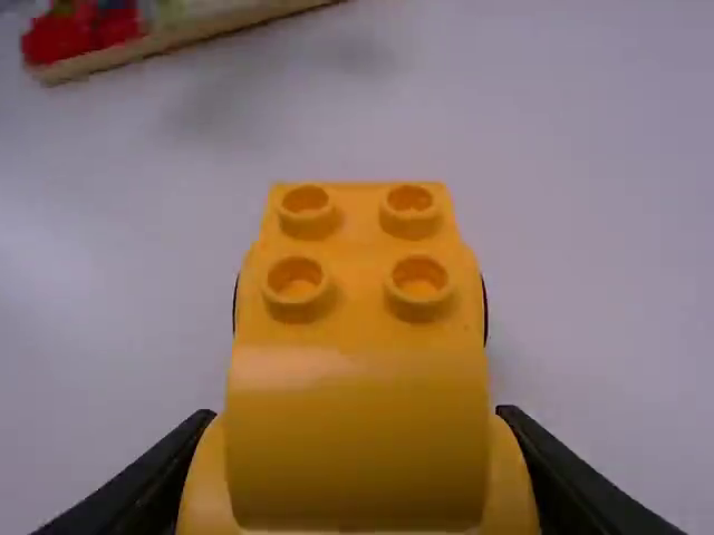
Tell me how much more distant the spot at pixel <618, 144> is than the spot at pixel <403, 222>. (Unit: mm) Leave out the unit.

120

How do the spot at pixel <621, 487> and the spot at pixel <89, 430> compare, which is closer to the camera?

spot at pixel <621, 487>

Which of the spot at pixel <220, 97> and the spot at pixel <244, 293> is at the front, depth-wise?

spot at pixel <244, 293>

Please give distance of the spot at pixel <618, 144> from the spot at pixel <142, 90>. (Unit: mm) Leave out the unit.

319

